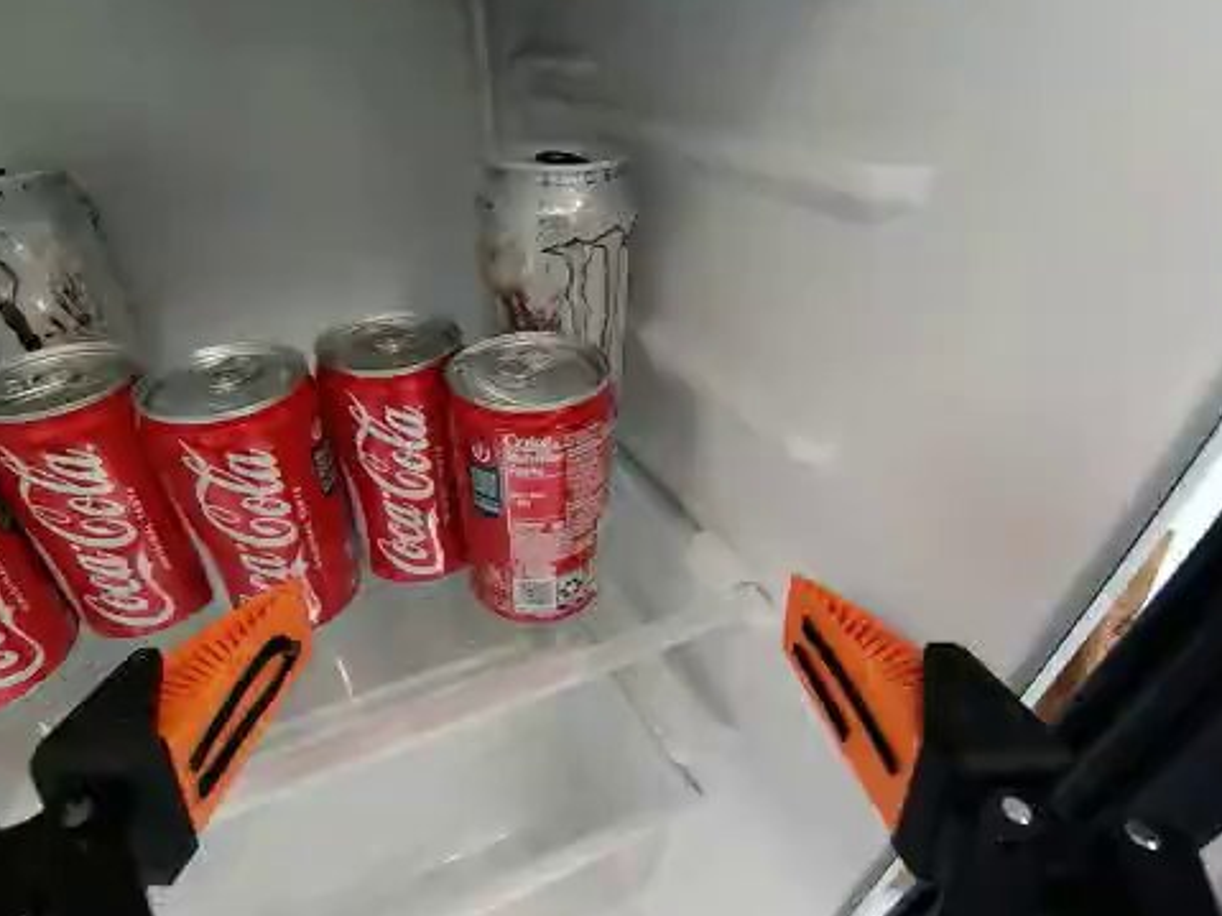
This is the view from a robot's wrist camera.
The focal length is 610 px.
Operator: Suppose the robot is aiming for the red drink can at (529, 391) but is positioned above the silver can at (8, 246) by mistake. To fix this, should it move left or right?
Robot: right
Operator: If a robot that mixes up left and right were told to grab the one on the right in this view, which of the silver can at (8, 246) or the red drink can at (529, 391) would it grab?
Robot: the silver can
